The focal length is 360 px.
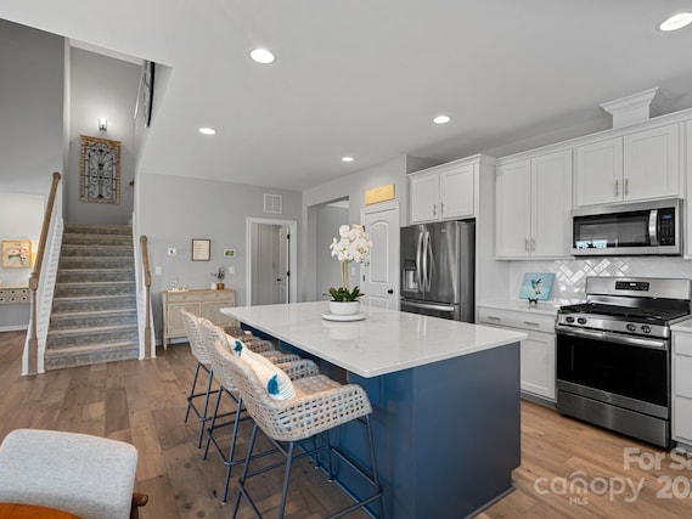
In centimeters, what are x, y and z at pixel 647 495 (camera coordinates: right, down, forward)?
(167, 130, 194)

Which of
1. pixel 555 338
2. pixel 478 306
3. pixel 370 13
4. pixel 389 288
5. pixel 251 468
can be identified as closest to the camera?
pixel 370 13

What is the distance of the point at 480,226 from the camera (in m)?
3.70

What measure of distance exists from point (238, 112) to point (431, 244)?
90.9 inches

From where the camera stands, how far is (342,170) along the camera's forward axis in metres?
5.25

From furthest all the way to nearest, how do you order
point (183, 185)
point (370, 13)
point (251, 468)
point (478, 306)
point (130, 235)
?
point (130, 235), point (183, 185), point (478, 306), point (251, 468), point (370, 13)

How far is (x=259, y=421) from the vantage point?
5.21 feet

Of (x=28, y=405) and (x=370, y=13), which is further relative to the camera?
(x=28, y=405)

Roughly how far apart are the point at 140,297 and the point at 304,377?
414 centimetres

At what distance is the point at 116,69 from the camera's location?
24.8 feet

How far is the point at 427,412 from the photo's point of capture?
162 cm

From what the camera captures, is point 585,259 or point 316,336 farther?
point 585,259

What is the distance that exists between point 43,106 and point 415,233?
653 cm

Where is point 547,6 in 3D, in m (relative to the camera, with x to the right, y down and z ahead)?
(1.05, -1.31, 1.83)

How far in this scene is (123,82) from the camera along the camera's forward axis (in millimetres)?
7612

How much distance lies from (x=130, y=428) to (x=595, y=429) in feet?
11.6

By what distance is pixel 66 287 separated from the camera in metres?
5.35

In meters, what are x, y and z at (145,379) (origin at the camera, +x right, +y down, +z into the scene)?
(-2.13, 1.28, 3.95)

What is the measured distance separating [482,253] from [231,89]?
276 cm

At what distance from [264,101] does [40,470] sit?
2.78 meters

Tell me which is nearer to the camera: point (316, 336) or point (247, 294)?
point (316, 336)

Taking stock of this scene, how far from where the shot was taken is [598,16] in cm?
189

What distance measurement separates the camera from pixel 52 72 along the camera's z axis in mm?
6298
